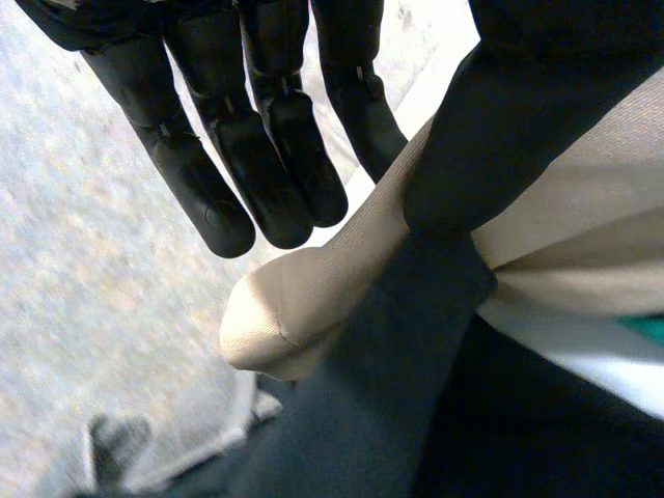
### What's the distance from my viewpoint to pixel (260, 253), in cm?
47.7

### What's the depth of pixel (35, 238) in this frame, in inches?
14.7

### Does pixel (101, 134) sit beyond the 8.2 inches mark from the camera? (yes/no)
Yes

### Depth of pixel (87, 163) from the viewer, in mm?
387

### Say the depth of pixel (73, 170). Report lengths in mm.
383

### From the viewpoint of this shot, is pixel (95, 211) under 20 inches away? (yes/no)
Yes

